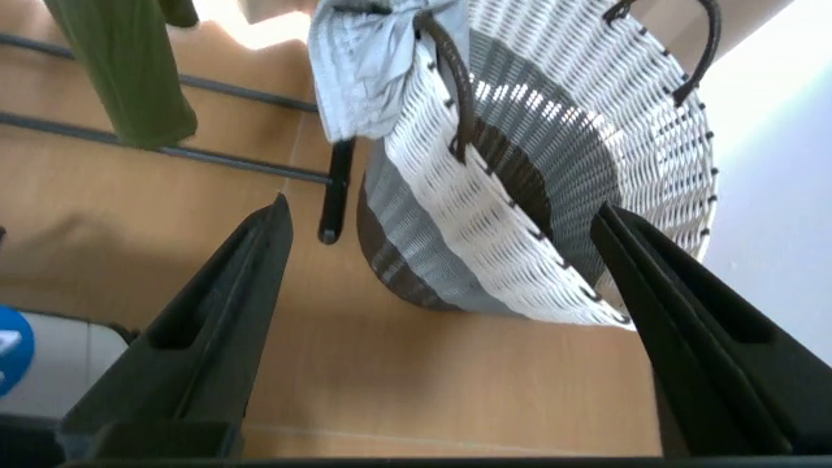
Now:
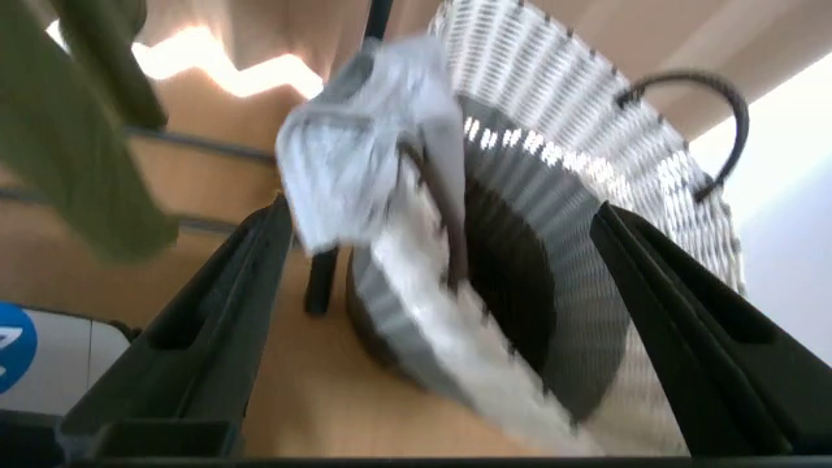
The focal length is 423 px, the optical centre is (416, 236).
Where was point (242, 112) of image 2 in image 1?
[255, 62]
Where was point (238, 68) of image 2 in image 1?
[250, 21]
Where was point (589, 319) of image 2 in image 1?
[583, 232]
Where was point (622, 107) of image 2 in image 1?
[609, 24]
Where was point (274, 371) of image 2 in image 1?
[291, 294]
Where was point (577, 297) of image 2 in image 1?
[572, 216]
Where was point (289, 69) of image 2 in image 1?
[298, 25]
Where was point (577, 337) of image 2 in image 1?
[572, 251]
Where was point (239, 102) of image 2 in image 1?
[252, 53]
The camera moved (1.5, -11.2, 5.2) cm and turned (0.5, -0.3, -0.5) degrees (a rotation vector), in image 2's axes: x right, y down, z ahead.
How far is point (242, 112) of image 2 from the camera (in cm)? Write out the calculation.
In image 1: (255, 62)
Lens distortion: small
Corrected for the turn = (255, 62) rotated by (-0.5, 0.3, 0.5) degrees = (260, 65)
Parallax in y = 65 - 112 = -47 px
Pixels from centre = 65 - 236 = -171 px
Depth = (focal length * move down - pixels from centre * move ahead) / parallax = (423 * (-11.2) - (-171) * 5.2) / (-47) = (-4737.6 - (-889.2)) / (-47) = -3848.4 / (-47) = 81.9 cm
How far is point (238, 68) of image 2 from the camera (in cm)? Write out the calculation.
In image 1: (250, 21)
Lens distortion: small
Corrected for the turn = (250, 21) rotated by (-0.5, 0.3, 0.5) degrees = (255, 25)
Parallax in y = 25 - 68 = -43 px
Pixels from centre = 25 - 236 = -211 px
Depth = (focal length * move down - pixels from centre * move ahead) / parallax = (423 * (-11.2) - (-211) * 5.2) / (-43) = (-4737.6 - (-1097.2)) / (-43) = -3640.4 / (-43) = 84.7 cm
